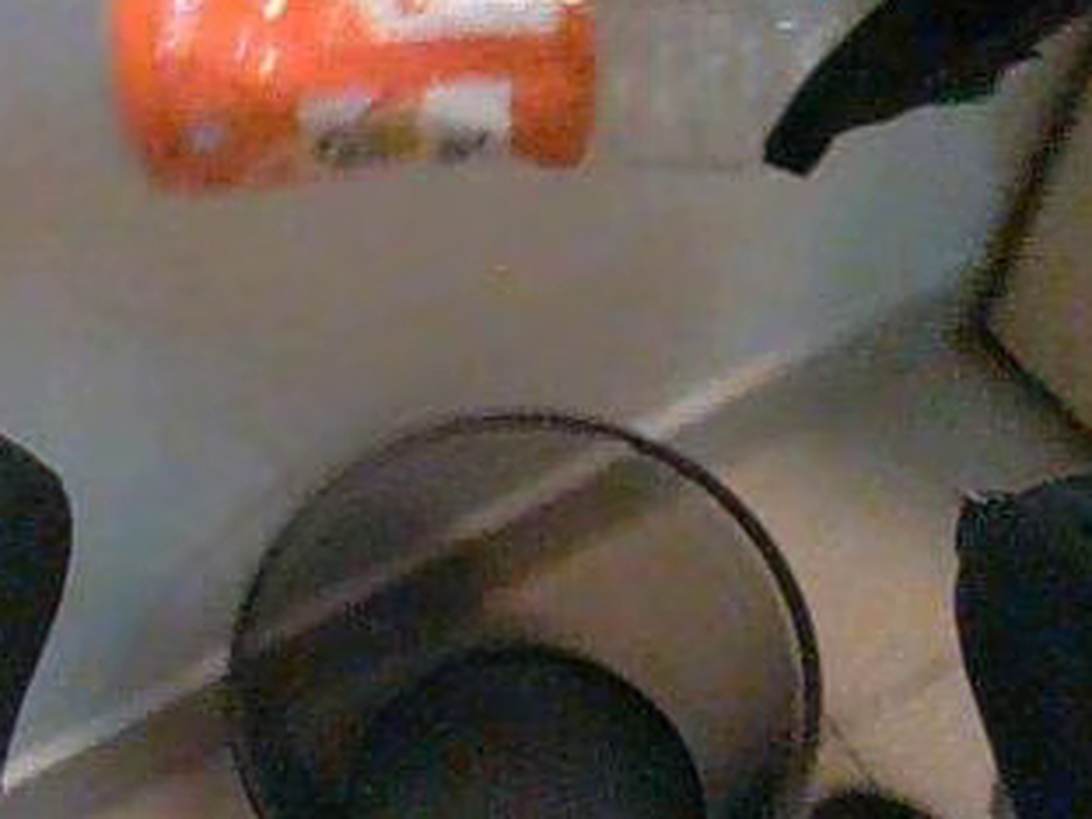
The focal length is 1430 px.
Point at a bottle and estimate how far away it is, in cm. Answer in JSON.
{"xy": [295, 47], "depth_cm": 30.7}
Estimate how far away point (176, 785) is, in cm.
87.6
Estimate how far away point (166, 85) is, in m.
0.310
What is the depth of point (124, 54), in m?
0.315
